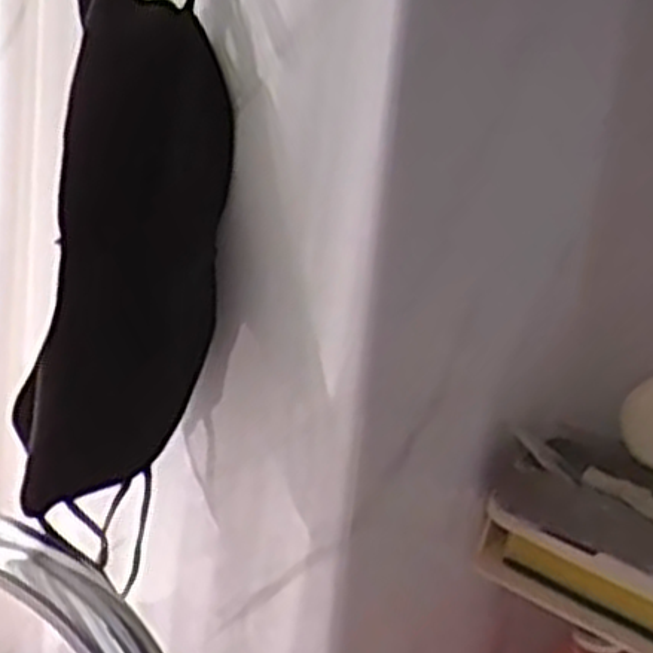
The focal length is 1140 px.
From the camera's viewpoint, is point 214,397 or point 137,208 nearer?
point 137,208

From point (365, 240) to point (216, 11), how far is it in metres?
0.13

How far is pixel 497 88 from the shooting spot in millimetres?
649

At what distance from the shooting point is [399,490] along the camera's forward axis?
626mm

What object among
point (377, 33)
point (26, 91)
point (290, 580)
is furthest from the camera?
point (26, 91)

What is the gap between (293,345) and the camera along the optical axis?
533 mm

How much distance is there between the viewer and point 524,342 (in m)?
0.67

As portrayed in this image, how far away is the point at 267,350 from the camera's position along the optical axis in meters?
0.55

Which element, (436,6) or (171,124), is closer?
(171,124)

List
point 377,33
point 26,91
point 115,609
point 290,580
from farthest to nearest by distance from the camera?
1. point 26,91
2. point 290,580
3. point 377,33
4. point 115,609

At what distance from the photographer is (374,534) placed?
633 millimetres

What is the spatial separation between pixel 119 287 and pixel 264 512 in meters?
0.13

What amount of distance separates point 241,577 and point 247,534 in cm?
2.5

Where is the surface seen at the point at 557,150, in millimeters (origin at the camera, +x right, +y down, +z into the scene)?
(128, -97, 642)

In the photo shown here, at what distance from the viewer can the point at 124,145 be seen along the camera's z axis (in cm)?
49.2

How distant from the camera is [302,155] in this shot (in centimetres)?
50.8

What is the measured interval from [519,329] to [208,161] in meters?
0.24

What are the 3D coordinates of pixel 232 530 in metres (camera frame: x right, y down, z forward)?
(-0.046, 0.101, 0.558)

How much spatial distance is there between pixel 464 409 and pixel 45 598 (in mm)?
300

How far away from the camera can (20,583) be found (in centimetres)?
38.8

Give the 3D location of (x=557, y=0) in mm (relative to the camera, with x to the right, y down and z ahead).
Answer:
(119, -169, 602)

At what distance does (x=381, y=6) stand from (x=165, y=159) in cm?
11.3

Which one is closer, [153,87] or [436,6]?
[153,87]
